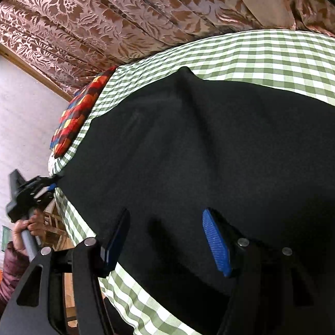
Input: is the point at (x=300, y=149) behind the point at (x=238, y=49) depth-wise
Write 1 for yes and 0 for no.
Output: 0
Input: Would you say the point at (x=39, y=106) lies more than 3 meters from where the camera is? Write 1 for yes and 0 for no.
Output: 0
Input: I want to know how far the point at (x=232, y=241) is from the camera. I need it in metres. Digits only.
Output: 0.075
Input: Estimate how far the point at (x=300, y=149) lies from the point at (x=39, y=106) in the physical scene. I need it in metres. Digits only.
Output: 2.021
